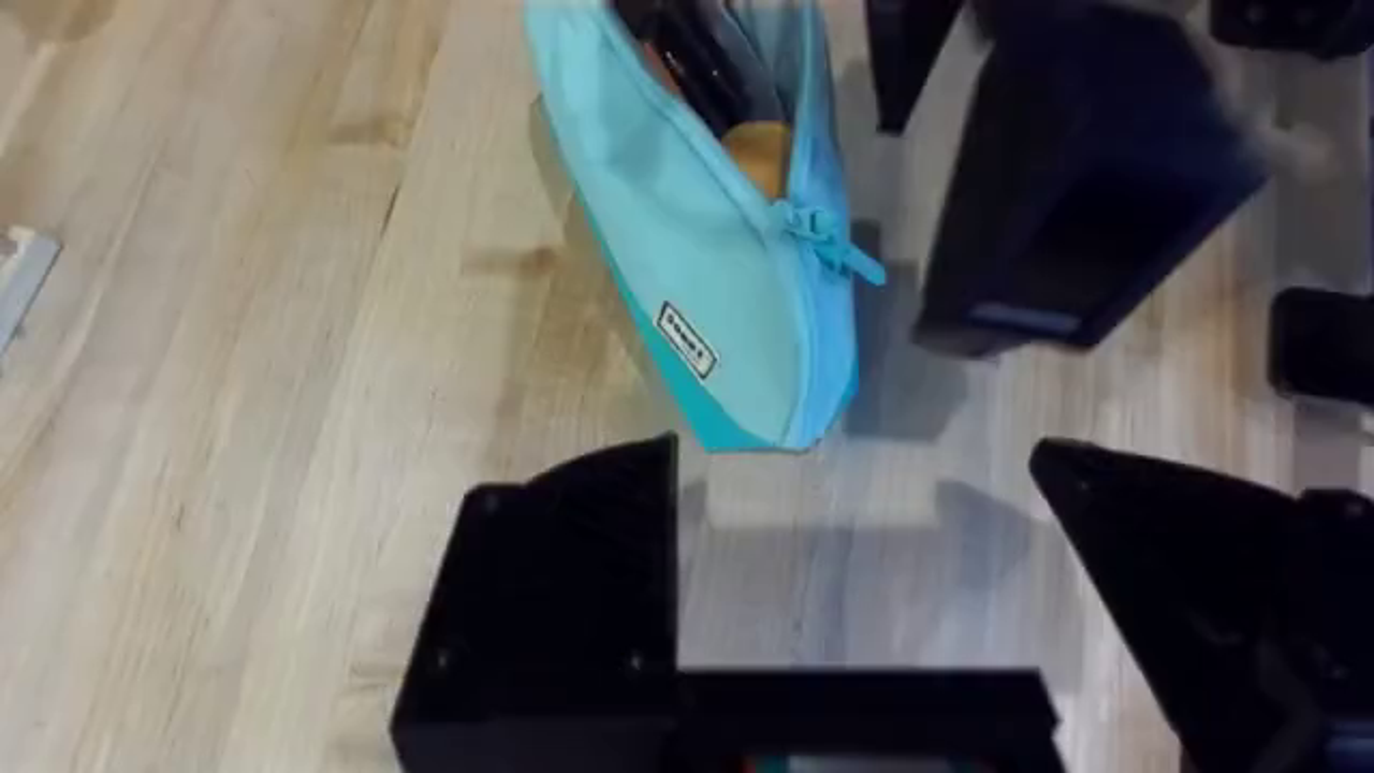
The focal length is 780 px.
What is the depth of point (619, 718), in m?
0.097
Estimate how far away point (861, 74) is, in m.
0.387
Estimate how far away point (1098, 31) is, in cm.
15.4
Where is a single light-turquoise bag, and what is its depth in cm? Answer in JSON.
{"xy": [698, 258], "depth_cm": 29.6}
